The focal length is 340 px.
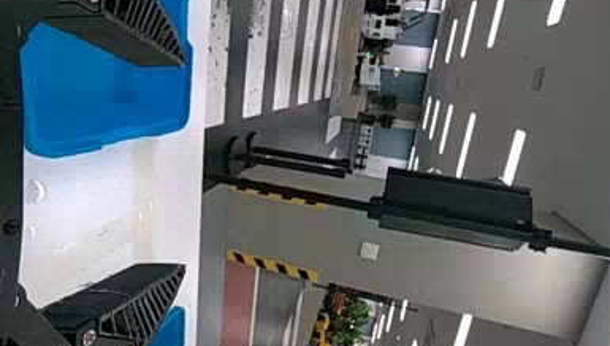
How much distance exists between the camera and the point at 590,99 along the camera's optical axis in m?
2.73

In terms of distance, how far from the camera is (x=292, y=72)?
12.607 feet

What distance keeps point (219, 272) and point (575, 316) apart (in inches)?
104.28

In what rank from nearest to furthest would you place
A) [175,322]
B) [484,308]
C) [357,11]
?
1. [175,322]
2. [484,308]
3. [357,11]

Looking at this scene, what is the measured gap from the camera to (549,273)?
2.35 metres

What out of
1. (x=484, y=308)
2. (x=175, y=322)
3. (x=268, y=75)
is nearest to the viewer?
(x=175, y=322)

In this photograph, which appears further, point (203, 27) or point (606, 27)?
point (606, 27)

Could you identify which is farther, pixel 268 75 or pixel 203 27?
pixel 268 75

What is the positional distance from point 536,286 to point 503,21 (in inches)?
181.79

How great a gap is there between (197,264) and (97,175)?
0.38m

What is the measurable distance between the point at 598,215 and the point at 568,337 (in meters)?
0.90

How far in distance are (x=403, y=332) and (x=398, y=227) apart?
24.085ft

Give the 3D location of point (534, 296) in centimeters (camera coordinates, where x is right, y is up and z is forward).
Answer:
(162.8, -87.2, 239.9)

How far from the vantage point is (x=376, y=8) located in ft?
28.21

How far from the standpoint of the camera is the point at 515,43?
4.58 meters

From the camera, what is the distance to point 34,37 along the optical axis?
0.35 metres

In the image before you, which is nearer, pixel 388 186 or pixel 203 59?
pixel 203 59

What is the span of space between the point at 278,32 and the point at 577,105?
2.73m

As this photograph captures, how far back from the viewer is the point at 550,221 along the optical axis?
108.08 inches

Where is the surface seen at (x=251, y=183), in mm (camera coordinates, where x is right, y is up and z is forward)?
(-293, -55, 1877)

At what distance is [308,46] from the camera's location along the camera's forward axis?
4.29 m

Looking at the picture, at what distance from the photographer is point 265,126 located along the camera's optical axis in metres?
3.33

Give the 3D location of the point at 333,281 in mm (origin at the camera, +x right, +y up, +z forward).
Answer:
(224, -851, 2700)
